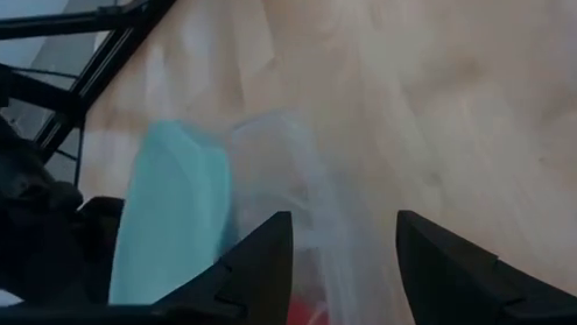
How far off is the spot at 267,165 from whoever took this picture? Give it in meters.
Answer:
roughly 0.283 m
How far off is the spot at 497,103 from whoever took this picture? Give it in meters.
Answer:
roughly 0.175 m
How far off is the spot at 194,284 from whoever took this picture? Give it in meters.
Answer:
roughly 0.065 m
How far off is the spot at 544,202 from whoever took this picture? Give it in meters.
Answer:
roughly 0.151 m
How far off is the spot at 25,1 from whoever took this picture? Give it in meters.
Answer:
roughly 3.086 m
How far off is the spot at 68,168 from whoever took this picture? Give it in meters.
Answer:
roughly 0.633 m
How far is the spot at 357,119 from me, looking through this camera? Give it in meters.
Answer:
roughly 0.233 m
